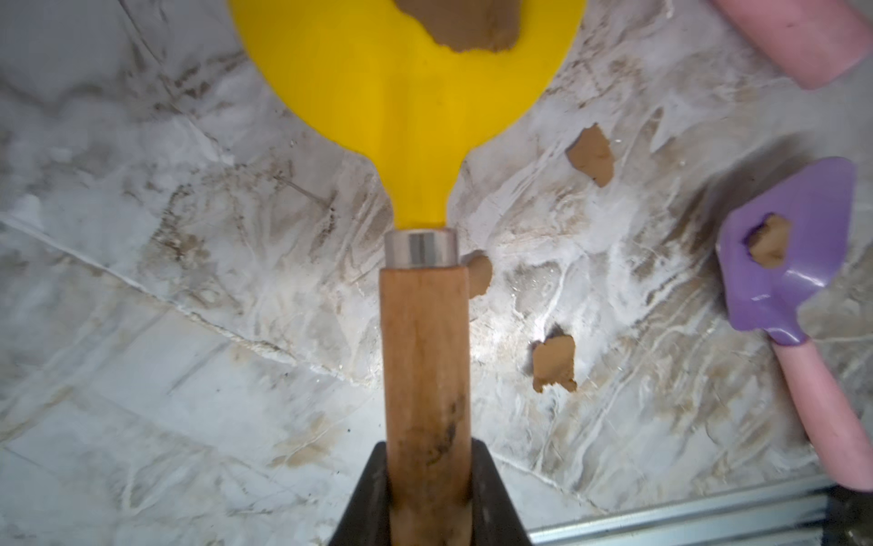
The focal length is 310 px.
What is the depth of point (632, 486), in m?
0.227
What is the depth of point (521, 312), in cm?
19.2
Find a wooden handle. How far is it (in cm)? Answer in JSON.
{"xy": [423, 307], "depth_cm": 6.6}
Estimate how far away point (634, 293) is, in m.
0.191
